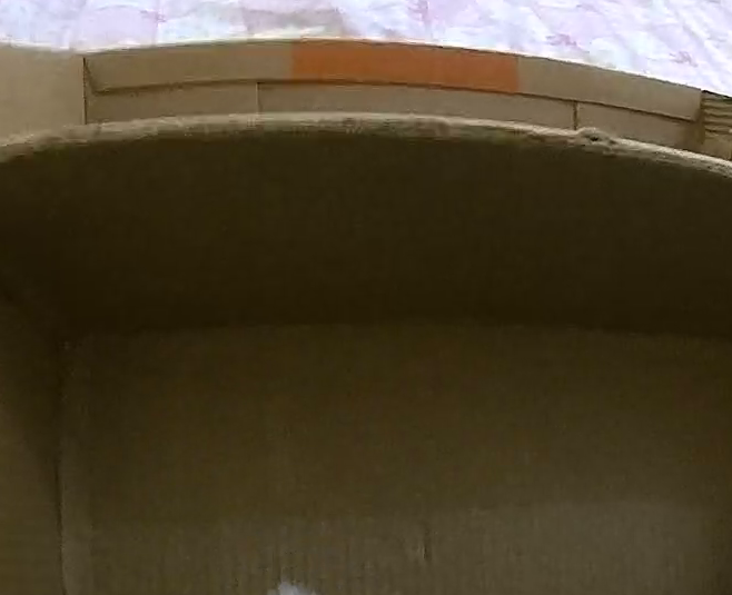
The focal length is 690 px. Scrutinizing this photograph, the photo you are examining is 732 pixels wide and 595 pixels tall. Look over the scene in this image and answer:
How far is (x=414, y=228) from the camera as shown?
14.7 cm

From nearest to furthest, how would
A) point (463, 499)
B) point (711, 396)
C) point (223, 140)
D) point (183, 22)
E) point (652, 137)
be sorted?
point (223, 140)
point (463, 499)
point (711, 396)
point (652, 137)
point (183, 22)

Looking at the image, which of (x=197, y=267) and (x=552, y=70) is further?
(x=552, y=70)

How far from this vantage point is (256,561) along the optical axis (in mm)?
179

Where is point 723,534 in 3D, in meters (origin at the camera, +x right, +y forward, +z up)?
(0.127, 0.206, -0.073)

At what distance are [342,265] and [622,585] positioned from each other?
0.437ft

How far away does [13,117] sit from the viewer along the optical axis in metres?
0.167

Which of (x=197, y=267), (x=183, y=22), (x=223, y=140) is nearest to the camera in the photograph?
(x=223, y=140)

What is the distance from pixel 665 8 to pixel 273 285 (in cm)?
65.7

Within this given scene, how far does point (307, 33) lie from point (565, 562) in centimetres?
37.0

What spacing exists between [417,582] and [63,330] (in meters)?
0.125

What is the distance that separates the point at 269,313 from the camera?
19.1 centimetres

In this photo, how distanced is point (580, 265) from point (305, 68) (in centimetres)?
16.1

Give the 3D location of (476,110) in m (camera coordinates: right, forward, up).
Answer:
(0.049, 0.294, 0.084)

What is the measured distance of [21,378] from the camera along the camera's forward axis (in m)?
0.153

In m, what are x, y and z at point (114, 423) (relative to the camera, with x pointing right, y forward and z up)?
(-0.073, 0.187, -0.034)

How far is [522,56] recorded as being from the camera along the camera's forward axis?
296mm

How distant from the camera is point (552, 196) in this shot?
136 mm

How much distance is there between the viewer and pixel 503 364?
212 millimetres

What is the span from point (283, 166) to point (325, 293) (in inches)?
2.56

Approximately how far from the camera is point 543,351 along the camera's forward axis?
0.707 ft

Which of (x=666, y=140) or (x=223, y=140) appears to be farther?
(x=666, y=140)

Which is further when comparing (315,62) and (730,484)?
(315,62)
